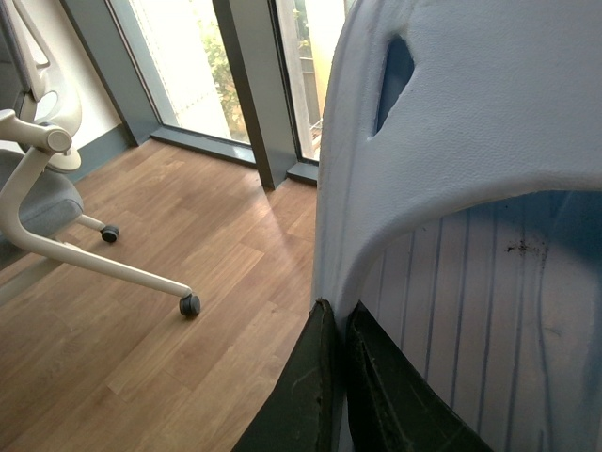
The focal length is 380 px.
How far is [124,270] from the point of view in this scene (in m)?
0.78

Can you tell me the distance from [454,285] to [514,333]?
0.03 m

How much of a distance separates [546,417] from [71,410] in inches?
39.13

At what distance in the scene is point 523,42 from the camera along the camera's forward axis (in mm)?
66

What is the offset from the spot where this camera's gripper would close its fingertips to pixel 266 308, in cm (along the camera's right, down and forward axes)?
(-9.5, 17.5, 85.4)

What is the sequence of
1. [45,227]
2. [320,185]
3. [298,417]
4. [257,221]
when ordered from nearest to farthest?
[298,417], [320,185], [45,227], [257,221]

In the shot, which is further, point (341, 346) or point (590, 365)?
point (590, 365)

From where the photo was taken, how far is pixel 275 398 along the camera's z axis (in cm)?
6.5

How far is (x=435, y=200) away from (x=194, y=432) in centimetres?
84.4

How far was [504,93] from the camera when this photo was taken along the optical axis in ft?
0.21

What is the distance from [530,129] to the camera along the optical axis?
0.06 m

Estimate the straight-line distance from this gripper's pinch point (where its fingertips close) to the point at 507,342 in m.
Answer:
0.09

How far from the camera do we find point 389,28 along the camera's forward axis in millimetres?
83

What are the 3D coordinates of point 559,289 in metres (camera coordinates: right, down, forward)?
(0.105, 0.024, 0.150)

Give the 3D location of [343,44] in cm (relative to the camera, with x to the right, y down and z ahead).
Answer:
(1.1, -4.9, 9.9)

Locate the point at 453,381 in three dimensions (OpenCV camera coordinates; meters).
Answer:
(0.062, 0.060, 0.149)

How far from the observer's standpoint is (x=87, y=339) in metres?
0.98

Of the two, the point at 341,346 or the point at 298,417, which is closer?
the point at 298,417

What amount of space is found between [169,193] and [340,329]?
1.45m

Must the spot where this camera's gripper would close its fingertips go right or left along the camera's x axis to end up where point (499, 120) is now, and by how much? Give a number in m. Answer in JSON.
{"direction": "right", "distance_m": 0.026}

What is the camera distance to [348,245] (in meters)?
0.09

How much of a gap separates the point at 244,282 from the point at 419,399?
39.08 inches

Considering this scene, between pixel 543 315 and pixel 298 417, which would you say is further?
pixel 543 315

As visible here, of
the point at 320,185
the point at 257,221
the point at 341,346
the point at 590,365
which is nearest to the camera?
the point at 341,346

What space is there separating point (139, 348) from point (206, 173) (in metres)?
0.77

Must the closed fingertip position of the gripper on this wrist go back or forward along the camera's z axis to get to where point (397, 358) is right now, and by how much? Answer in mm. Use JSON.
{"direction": "back", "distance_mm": 26}

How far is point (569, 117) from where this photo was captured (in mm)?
60
